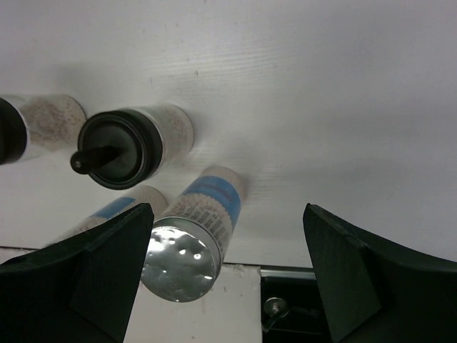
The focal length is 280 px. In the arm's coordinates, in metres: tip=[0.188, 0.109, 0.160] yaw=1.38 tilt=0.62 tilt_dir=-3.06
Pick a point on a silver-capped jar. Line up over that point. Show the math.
Silver-capped jar: pixel (191, 235)
Spot straight below the gripper: (256, 151)
Error right in the image ≈ -0.025 m
Error up in the image ≈ -0.026 m
Image right, in the arm's axes = (cos(yaw), sin(yaw)) = (cos(1.38), sin(1.38)) = (0.190, 0.982)
Image up, in the arm's axes = (-sin(yaw), cos(yaw)) = (-0.982, 0.190)
Move = error right × image right + error up × image up = -0.025 × (0.190, 0.982) + (-0.026) × (-0.982, 0.190) = (0.021, -0.029) m
New position = tip + move = (0.188, 0.109) + (0.021, -0.029) = (0.209, 0.080) m
Distance to move = √(0.021² + (-0.029)²) = 0.036 m
Lined up to begin with (within 0.02 m)? 0.036 ≥ 0.02, so no
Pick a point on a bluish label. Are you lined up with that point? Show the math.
Bluish label: pixel (215, 187)
Spot straight below the gripper: (256, 151)
Error right in the image ≈ -0.029 m
Error up in the image ≈ -0.021 m
Image right, in the arm's axes = (cos(yaw), sin(yaw)) = (cos(1.38), sin(1.38)) = (0.190, 0.982)
Image up, in the arm's axes = (-sin(yaw), cos(yaw)) = (-0.982, 0.190)
Move = error right × image right + error up × image up = -0.029 × (0.190, 0.982) + (-0.021) × (-0.982, 0.190) = (0.015, -0.032) m
New position = tip + move = (0.188, 0.109) + (0.015, -0.032) = (0.203, 0.077) m
Distance to move = √(0.015² + (-0.032)²) = 0.035 m
Lined up (within 0.02 m)? 0.035 ≥ 0.02, so no
